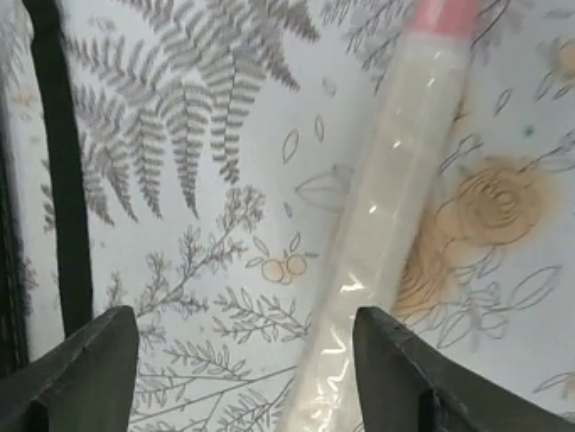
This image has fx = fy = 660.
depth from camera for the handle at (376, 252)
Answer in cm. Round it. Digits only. 22
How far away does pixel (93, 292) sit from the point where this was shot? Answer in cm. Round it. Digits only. 30
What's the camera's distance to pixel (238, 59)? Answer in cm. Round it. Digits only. 26
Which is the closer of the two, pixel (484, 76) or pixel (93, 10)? pixel (484, 76)
